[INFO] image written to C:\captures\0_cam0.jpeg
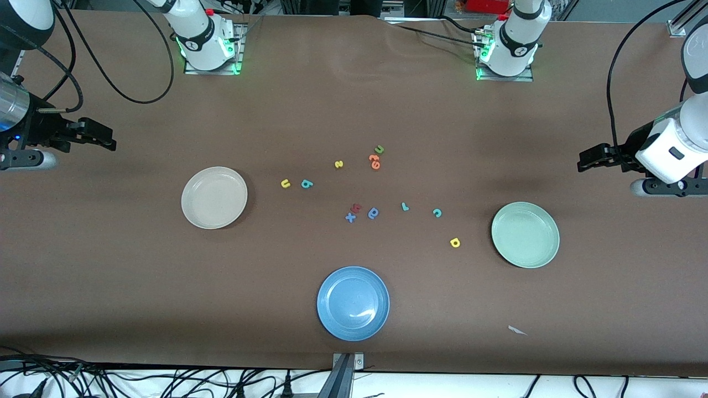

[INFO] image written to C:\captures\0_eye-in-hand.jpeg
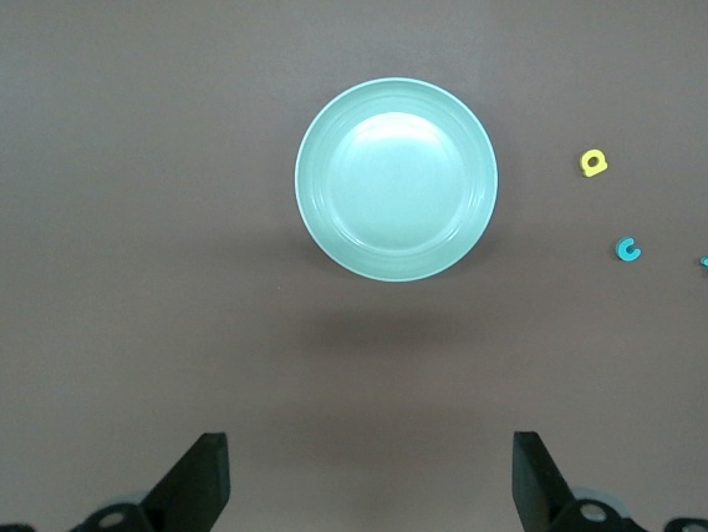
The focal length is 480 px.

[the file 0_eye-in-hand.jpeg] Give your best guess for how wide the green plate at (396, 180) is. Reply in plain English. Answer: I'd put it at 19.7 cm.
